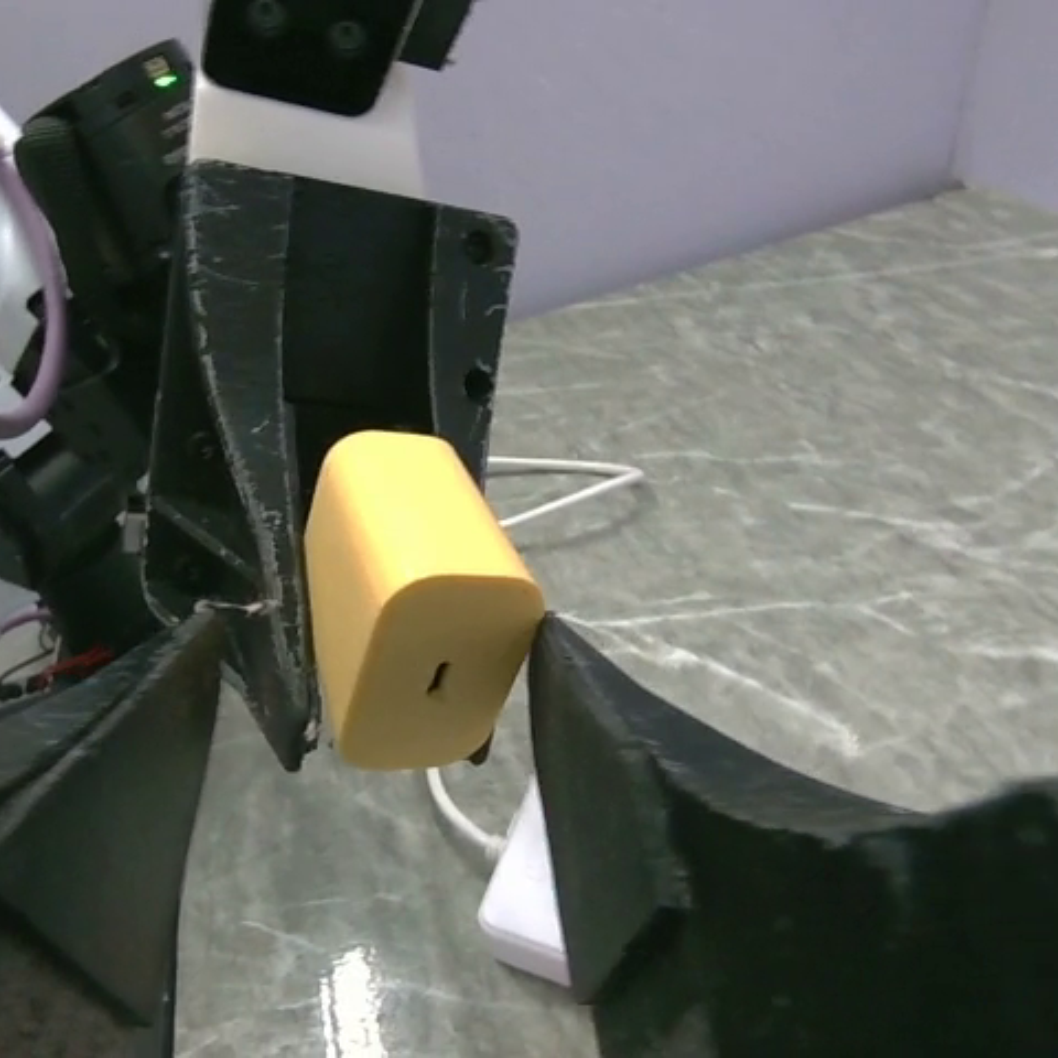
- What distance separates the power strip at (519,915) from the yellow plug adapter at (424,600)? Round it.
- 0.25 metres.
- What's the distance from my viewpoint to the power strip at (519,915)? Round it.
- 0.33 metres.
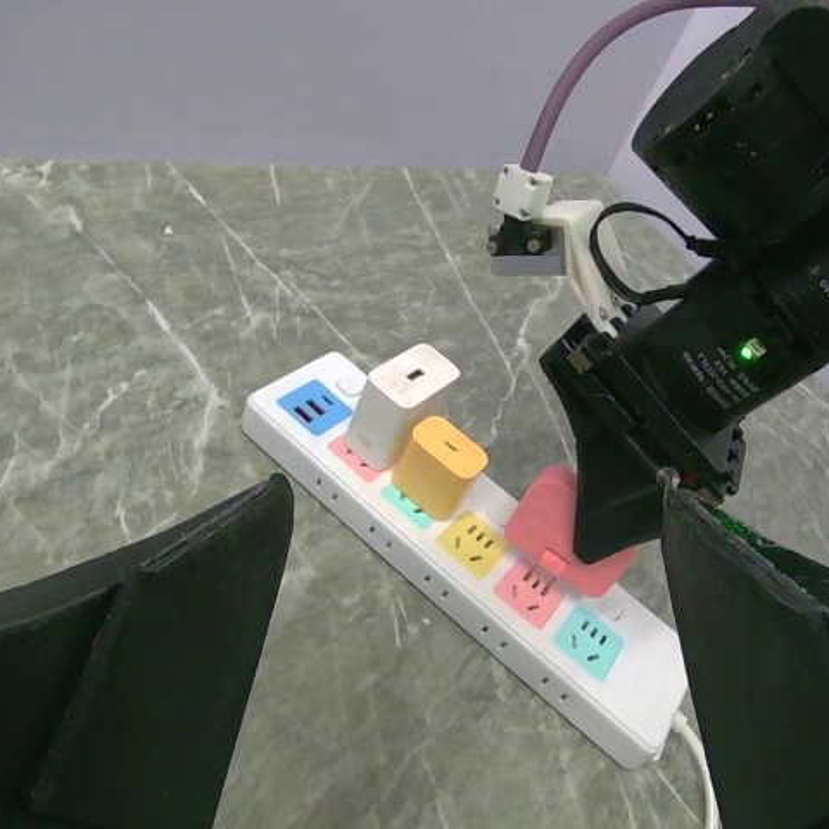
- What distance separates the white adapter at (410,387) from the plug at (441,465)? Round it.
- 0.05 metres.
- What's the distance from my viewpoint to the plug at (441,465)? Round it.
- 0.36 metres.
